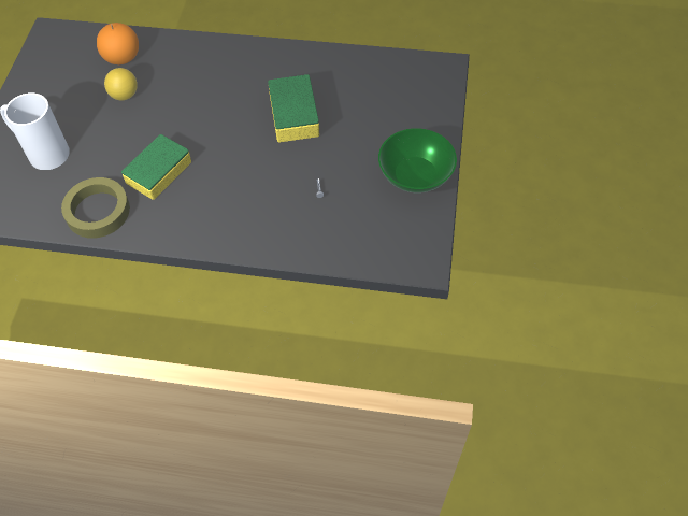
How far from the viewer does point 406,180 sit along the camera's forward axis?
4.275 ft

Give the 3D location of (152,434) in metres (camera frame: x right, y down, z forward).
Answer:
(-0.220, 0.203, 0.898)

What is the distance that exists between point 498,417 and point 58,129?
1131 millimetres

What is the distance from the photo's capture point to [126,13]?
255.5cm

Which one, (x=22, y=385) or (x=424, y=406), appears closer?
(x=424, y=406)

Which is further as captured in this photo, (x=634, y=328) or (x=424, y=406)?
(x=634, y=328)

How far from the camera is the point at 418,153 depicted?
1.327 meters

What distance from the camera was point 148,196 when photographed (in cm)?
128.8

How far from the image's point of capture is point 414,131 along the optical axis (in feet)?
4.305

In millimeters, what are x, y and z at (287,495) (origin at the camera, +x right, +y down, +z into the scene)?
(-74, 309, 1028)

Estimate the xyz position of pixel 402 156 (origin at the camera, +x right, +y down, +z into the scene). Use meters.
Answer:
(0.098, -0.170, 1.324)

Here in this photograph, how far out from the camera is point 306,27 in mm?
2508

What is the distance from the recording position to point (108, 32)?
140.6 centimetres

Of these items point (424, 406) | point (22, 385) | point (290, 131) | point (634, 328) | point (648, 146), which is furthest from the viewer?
point (648, 146)

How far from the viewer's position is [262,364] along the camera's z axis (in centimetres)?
188.6

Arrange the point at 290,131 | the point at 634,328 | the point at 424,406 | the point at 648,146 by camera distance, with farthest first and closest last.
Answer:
the point at 648,146
the point at 634,328
the point at 290,131
the point at 424,406

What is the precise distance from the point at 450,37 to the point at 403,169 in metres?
1.301

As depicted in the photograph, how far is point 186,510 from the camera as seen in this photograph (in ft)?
3.901

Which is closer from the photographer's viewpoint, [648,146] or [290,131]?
[290,131]

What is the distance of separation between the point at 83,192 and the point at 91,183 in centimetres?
2.2

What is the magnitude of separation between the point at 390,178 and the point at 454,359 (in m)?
0.757

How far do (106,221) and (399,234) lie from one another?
46.4cm

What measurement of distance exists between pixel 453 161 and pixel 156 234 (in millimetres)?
492
